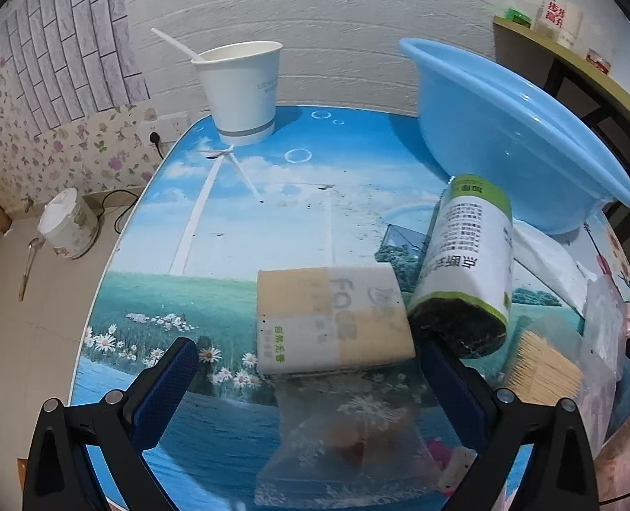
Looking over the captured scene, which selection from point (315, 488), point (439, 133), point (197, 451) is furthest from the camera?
point (439, 133)

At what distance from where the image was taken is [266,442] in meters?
0.093

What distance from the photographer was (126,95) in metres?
0.519

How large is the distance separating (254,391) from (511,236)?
149 millimetres

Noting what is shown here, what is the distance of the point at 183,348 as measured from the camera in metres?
0.092

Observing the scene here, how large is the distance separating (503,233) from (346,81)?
2.008ft

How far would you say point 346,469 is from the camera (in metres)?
0.065

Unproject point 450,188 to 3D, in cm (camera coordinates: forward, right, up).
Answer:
(13.9, 8.0, 3.9)

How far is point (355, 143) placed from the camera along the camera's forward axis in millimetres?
216

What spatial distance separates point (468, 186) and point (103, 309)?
0.740 feet

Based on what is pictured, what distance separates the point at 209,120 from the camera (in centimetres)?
24.4

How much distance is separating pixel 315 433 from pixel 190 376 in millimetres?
57

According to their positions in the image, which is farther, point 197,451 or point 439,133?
point 439,133

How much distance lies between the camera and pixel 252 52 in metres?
0.178

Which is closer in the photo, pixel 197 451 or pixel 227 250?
pixel 197 451

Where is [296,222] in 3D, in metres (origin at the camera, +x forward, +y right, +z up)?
(0.161, -0.011, 0.020)

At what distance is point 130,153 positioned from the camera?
0.698 m

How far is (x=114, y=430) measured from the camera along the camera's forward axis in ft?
0.146

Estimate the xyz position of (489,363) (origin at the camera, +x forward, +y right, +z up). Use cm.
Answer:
(11.2, 9.5, -5.8)

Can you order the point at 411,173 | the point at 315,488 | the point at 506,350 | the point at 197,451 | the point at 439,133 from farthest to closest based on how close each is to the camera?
the point at 411,173 > the point at 439,133 > the point at 506,350 > the point at 197,451 > the point at 315,488

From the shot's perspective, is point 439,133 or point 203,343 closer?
point 203,343

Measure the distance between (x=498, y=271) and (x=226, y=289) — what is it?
132 millimetres

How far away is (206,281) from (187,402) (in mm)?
65
